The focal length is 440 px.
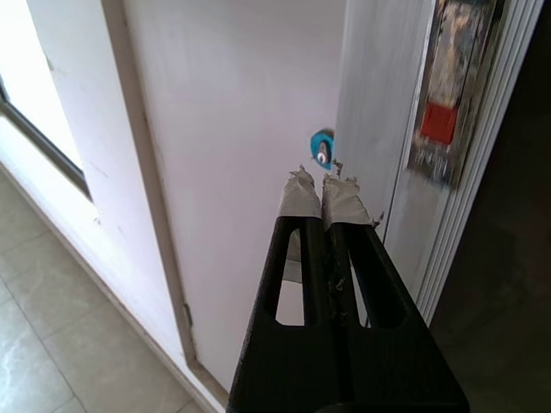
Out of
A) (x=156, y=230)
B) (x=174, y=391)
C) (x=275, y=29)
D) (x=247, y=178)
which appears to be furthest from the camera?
(x=174, y=391)

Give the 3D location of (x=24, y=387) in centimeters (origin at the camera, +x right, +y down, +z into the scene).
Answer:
(-89.9, 64.6, 157.8)

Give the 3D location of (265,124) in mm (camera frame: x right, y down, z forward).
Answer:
(-14, -106, 574)

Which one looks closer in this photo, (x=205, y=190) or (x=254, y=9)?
(x=254, y=9)

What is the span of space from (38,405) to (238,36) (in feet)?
5.065

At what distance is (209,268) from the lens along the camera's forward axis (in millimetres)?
920

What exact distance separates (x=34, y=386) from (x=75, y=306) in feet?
1.118

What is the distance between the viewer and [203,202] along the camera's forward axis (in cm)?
80.3

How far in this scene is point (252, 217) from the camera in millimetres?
700

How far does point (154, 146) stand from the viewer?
0.855 metres

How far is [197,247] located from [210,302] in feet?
0.505

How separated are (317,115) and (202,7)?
0.213 meters

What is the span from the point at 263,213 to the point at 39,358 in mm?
1427

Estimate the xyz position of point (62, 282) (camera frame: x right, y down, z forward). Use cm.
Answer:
(-92.6, 33.1, 191.8)

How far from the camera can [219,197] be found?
0.748 meters

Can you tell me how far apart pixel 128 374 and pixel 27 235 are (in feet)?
3.206

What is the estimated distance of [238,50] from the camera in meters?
0.548

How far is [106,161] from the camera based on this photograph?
0.981 m

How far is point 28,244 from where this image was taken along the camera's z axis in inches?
82.25

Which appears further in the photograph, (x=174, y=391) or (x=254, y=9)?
(x=174, y=391)

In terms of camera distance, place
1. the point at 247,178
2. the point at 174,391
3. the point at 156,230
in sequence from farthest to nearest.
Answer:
the point at 174,391
the point at 156,230
the point at 247,178

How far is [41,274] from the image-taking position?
1956 mm
